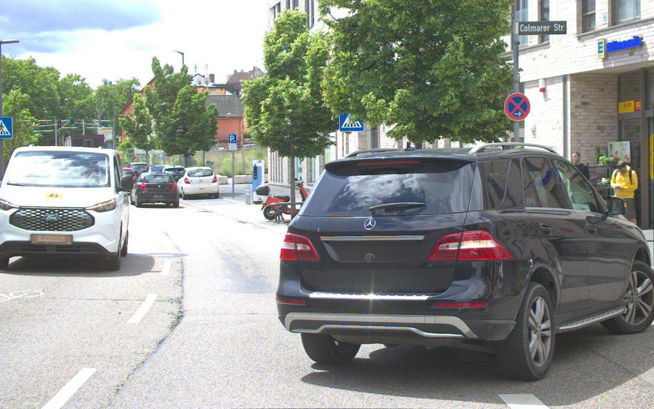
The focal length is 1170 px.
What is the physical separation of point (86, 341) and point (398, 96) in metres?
9.86

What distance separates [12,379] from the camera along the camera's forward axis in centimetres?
871

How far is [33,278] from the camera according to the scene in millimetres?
16693

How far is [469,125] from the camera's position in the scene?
17710 millimetres

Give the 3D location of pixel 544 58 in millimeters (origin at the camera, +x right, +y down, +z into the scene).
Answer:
(5647, -3627, 30073)

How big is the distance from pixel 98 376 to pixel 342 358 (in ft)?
6.26

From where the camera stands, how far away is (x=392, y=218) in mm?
8210

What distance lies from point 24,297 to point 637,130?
18342 millimetres

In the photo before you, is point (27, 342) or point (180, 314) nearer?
point (27, 342)

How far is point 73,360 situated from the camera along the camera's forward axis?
9.69m

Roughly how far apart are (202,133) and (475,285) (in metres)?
51.7

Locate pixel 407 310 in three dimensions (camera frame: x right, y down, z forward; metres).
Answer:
(0.57, 0.74, 7.96)

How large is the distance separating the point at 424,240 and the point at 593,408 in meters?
1.58

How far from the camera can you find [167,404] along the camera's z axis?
7958 mm

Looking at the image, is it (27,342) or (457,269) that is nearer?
(457,269)

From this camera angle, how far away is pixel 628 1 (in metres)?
26.0

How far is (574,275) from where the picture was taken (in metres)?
9.20

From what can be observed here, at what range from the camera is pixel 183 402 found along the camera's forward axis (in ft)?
26.3

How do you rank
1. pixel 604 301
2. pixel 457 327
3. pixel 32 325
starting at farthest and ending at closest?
pixel 32 325
pixel 604 301
pixel 457 327

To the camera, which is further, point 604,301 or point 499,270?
point 604,301

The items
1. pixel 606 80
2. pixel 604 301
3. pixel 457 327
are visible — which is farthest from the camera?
pixel 606 80

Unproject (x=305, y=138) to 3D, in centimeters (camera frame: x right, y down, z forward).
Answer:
(-58, -182, 3450)

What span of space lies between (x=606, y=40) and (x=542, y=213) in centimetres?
1869
